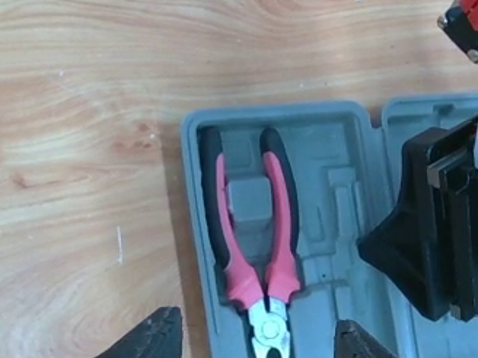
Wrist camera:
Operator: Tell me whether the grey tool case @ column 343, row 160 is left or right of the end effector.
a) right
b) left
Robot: a
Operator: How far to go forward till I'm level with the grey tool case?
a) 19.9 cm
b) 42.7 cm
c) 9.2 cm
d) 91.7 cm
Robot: a
